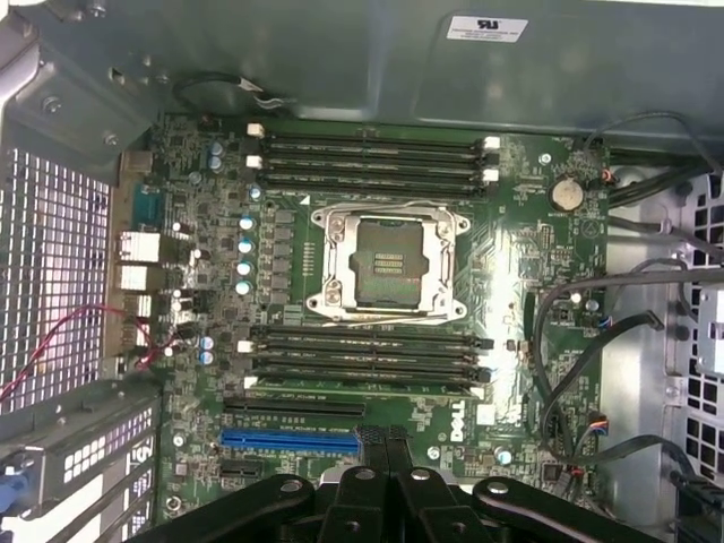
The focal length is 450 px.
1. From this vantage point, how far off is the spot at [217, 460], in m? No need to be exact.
0.29 meters
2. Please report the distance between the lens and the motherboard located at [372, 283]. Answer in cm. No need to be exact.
29 centimeters
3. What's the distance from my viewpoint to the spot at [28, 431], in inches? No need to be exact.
8 inches
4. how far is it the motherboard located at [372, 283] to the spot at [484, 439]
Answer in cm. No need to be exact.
13 centimeters
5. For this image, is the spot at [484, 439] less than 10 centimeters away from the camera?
No
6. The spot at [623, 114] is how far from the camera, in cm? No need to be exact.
26 centimeters
